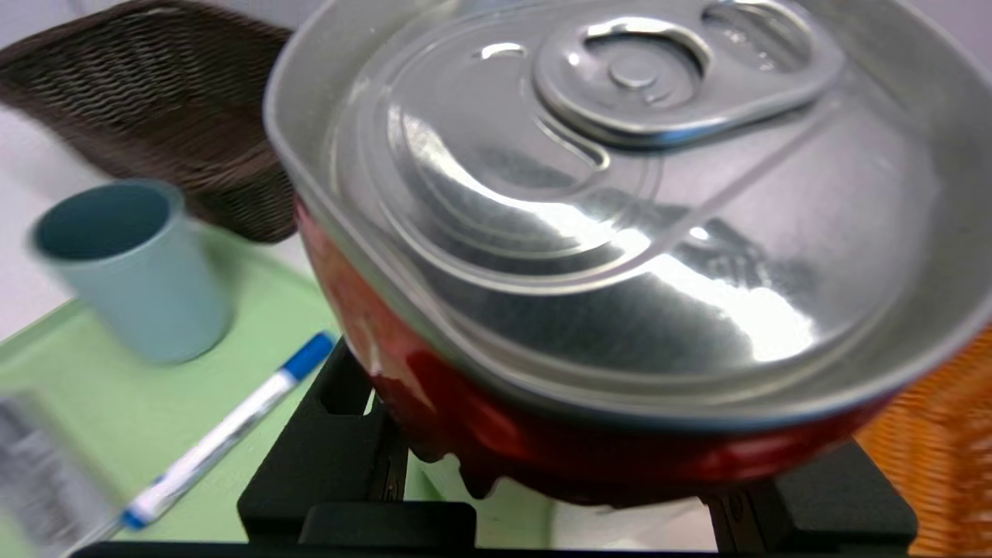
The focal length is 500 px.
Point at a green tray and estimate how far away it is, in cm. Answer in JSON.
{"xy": [132, 409], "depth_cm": 31.4}
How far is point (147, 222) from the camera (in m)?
0.31
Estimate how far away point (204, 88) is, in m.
0.53
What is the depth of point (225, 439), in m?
0.29
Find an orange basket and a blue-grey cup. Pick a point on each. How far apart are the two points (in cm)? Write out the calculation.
Orange basket: pixel (928, 440), depth ≈ 30.2 cm
Blue-grey cup: pixel (115, 239), depth ≈ 30.7 cm
Offset in the image plane ≈ 51.2 cm
Depth offset = 30.7 - 30.2 = 0.5 cm
Distance = √(offset in the image plane² + depth offset²) = √(51.2² + 0.5²) = 51.2 cm
